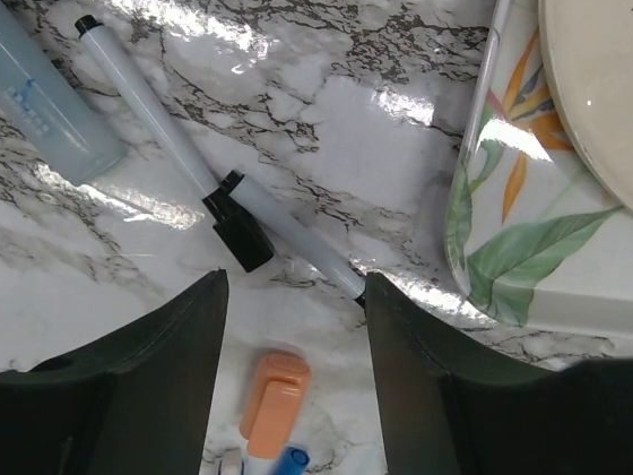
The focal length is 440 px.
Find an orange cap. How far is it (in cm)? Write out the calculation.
Pixel: (283, 376)
Opposite edges: (256, 456), (290, 354)
Size in the image = √((290 − 256)² + (456 − 354)²) = 108 px
Real size ≈ 4.7 cm
Distance = focal length × real size ÷ size in the image = 440 × 4.7 ÷ 108 = 19.1 cm
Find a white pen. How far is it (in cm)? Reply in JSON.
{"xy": [237, 189], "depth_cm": 16.7}
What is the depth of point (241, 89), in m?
0.16
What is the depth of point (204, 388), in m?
0.12
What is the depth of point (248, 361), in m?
0.20
